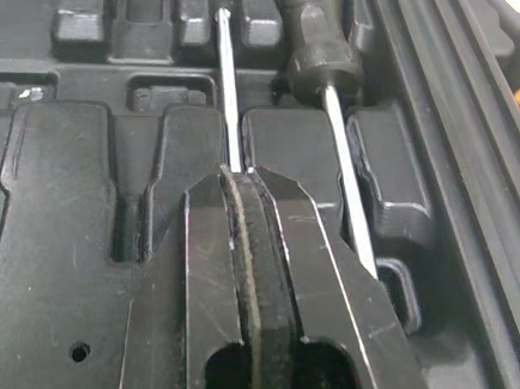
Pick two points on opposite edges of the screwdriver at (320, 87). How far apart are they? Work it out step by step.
Actual size ≈ 1.8 cm
Edges: (293, 93), (360, 79)
Size in pixels = √((360 − 293)² + (93 − 79)²) = 68 px
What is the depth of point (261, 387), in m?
0.060
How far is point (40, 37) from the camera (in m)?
0.147
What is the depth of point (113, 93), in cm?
13.8
